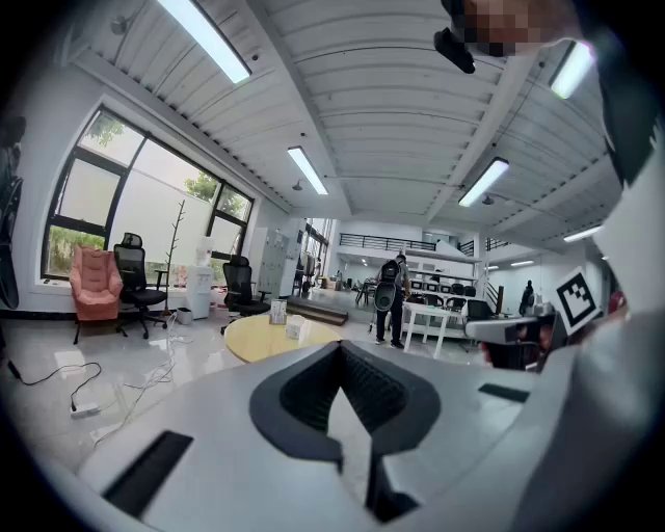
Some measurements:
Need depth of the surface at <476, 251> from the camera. Around 3.193 metres.
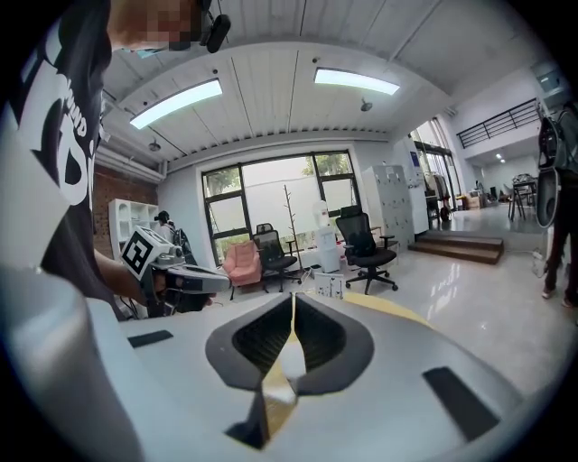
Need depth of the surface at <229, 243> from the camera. Around 2.912 metres.
